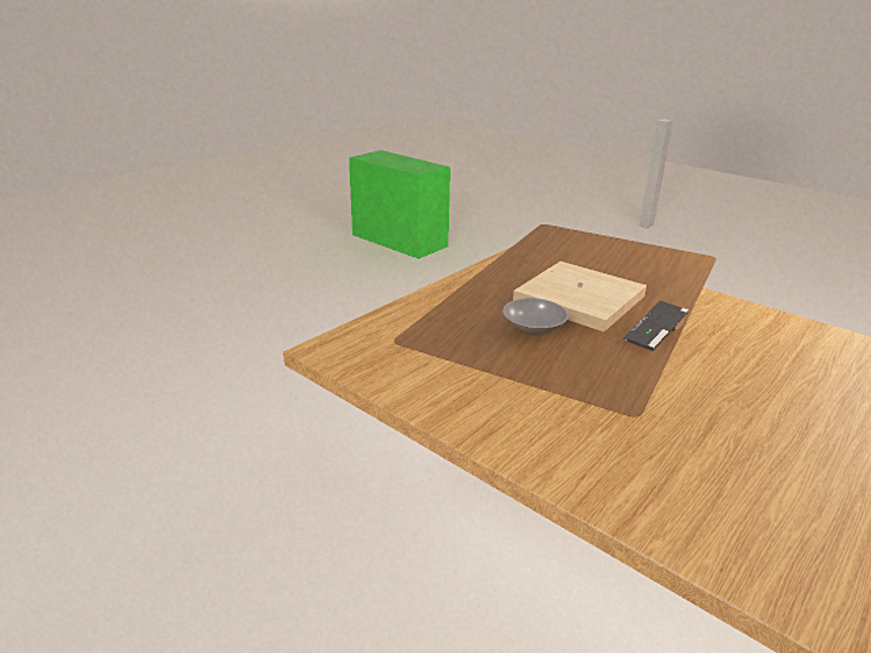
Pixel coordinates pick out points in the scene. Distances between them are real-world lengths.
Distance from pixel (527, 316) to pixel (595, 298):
135mm
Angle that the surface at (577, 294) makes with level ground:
0 deg
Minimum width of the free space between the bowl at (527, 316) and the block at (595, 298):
9mm
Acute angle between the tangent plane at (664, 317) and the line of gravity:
78 deg
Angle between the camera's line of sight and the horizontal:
29 deg
